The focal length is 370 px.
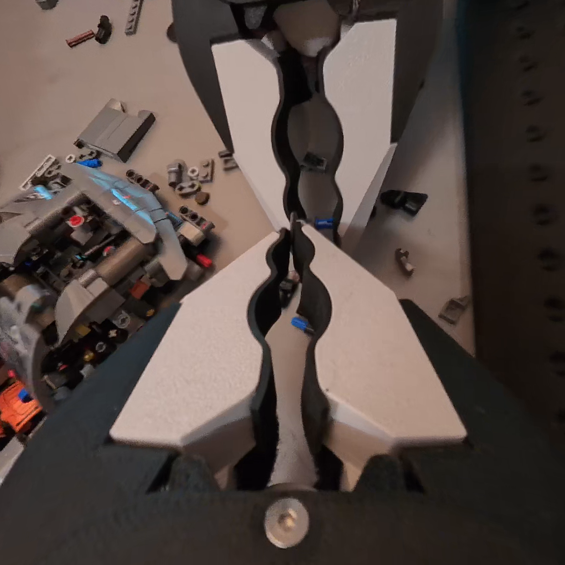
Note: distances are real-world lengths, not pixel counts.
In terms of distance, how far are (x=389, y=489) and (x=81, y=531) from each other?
43mm

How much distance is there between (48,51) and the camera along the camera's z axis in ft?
1.02

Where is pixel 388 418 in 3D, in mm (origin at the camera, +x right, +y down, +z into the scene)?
(19, 24, 67)

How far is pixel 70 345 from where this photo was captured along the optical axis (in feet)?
0.58

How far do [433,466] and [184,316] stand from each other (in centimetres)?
6.1

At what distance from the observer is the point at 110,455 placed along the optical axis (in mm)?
63

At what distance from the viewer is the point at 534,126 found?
0.17 metres

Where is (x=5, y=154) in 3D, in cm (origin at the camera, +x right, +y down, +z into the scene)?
(-21.4, -10.0, 28.3)

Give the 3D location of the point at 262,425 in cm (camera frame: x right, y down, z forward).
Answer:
(-0.4, 2.8, 7.5)

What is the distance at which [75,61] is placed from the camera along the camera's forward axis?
298mm

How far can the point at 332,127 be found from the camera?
223mm

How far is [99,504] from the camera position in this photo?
0.186ft

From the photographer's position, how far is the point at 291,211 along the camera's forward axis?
16.4cm

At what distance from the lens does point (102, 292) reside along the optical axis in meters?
0.17
